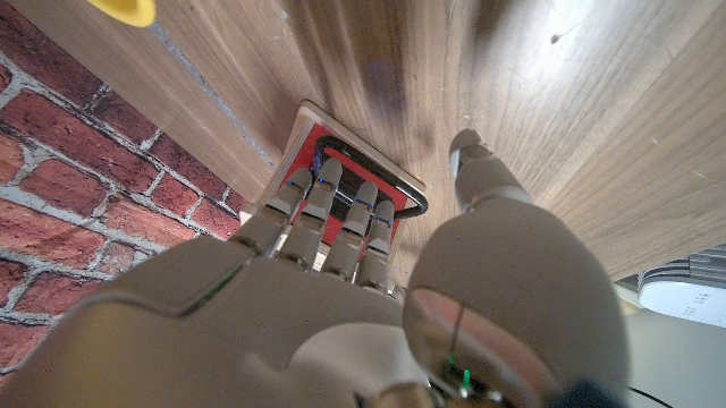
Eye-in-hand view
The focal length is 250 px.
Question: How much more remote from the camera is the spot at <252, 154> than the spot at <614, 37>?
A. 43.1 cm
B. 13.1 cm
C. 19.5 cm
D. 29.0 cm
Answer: D

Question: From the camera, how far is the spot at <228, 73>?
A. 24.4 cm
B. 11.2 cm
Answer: A

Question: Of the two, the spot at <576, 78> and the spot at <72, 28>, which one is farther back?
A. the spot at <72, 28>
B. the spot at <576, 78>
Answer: A

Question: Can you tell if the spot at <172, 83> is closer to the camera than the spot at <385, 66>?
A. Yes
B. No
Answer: B

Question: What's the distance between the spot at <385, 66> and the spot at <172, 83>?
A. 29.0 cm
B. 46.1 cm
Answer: A

